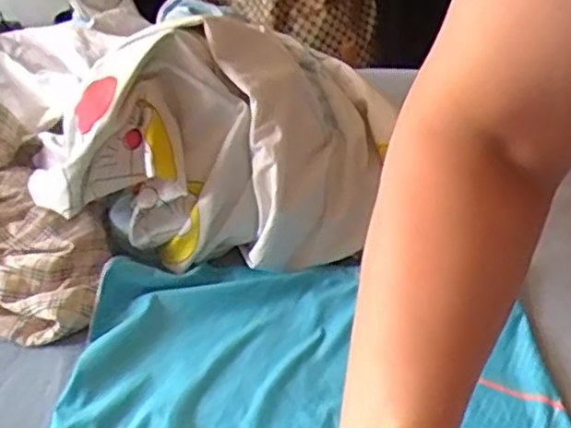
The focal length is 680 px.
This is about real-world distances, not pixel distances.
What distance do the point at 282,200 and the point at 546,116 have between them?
35.2cm

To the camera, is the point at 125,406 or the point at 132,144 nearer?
the point at 125,406

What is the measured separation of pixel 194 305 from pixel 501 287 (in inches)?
14.41

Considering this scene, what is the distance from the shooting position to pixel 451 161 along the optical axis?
1.075 feet

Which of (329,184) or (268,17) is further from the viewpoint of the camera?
(268,17)

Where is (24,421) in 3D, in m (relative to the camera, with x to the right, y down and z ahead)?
(-0.213, 0.169, 0.546)

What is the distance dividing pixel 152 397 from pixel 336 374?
0.162 meters

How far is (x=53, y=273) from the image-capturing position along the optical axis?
2.063 ft

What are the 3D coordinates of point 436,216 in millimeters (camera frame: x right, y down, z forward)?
(73, 1, 330)

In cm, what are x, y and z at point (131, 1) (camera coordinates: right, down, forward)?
(-47.0, -64.9, 206.7)

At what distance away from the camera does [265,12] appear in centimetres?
173.5

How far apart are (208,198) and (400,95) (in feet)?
2.226

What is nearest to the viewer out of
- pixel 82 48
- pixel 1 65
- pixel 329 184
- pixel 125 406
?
pixel 125 406

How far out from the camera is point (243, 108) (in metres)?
0.640

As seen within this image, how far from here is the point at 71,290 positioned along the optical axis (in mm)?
619

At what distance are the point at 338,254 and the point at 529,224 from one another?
1.220ft

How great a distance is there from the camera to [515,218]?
343 millimetres

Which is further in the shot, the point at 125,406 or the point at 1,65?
the point at 1,65

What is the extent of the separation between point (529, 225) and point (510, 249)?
0.017 meters

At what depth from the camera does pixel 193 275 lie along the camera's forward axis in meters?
0.674

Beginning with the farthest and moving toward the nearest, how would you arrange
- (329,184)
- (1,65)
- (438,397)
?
(1,65)
(329,184)
(438,397)

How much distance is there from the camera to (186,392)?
22.32 inches

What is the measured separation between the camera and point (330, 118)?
2.575ft
